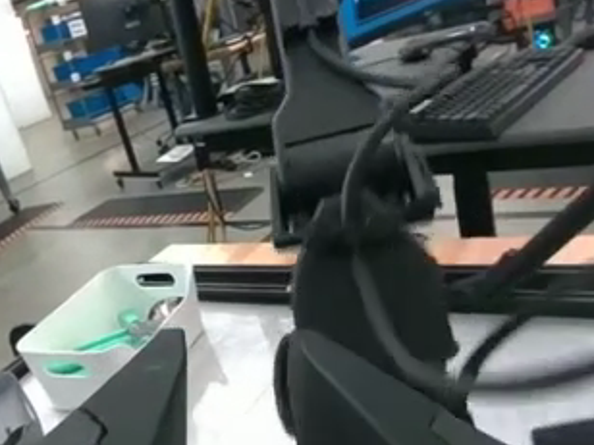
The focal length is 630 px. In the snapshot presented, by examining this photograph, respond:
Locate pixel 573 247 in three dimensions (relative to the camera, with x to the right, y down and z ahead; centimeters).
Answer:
(28.5, 2.8, 71.8)

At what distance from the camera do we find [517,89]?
1.090 meters

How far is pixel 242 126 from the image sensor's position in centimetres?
116.0

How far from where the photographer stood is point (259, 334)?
708 millimetres

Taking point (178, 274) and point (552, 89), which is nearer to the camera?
point (178, 274)

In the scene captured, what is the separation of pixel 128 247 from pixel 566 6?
10.700ft

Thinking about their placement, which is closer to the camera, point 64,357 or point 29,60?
point 64,357

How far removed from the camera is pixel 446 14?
1.177 m

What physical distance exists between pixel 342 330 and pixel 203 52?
1.054 m

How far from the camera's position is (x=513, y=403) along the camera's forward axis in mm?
526

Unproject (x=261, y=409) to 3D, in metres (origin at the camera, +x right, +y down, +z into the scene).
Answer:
(-0.034, 0.174, 0.578)

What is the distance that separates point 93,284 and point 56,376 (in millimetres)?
157

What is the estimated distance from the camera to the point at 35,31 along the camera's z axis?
5.902 metres

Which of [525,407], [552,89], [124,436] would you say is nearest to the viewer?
[124,436]

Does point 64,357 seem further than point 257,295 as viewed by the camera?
No

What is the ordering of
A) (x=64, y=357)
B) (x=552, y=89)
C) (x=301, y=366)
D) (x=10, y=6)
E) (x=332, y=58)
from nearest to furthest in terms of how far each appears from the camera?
(x=301, y=366), (x=332, y=58), (x=64, y=357), (x=552, y=89), (x=10, y=6)

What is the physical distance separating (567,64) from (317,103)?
3.269 ft

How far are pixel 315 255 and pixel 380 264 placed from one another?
26mm

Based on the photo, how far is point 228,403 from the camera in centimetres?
59.3

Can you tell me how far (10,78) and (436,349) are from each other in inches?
249.95

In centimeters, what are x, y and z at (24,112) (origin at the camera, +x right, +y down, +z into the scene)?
(-271.2, -110.4, 589.3)

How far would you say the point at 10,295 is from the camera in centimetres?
337.1

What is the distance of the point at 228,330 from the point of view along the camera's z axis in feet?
2.399
